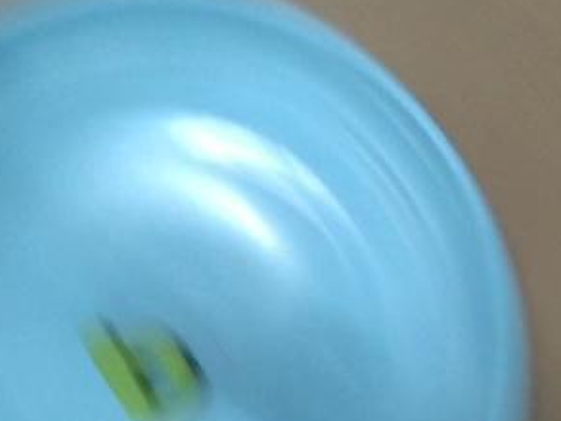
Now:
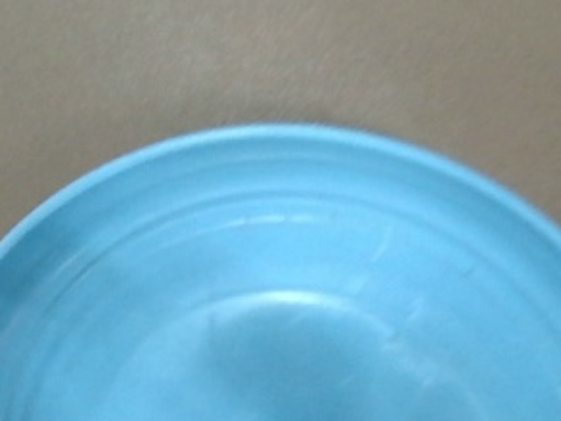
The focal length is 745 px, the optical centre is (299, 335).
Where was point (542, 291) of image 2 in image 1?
[397, 158]
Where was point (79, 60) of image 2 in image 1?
out of view
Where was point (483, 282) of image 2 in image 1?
[347, 152]
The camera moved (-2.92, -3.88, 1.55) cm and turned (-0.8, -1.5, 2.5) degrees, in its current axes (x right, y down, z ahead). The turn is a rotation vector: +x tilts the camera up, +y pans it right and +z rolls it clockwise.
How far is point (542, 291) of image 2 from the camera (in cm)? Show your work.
In image 1: (397, 158)
Lens distortion: small
Without the rotation = (397, 158) rotated by (0.8, 1.5, -2.5) degrees = (409, 142)
Parallax in y = 142 - 291 = -149 px
Pixels from centre = 142 - 335 = -193 px
Depth = (focal length * move down - pixels from centre * move ahead) / parallax = (745 * (-3.88) - (-193) * 1.55) / (-149) = (-2890.6 - (-299.15)) / (-149) = -2591.45 / (-149) = 17.4 cm
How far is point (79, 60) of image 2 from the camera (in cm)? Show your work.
In image 1: out of view, so can't triangulate
Depth ~ 19.8 cm
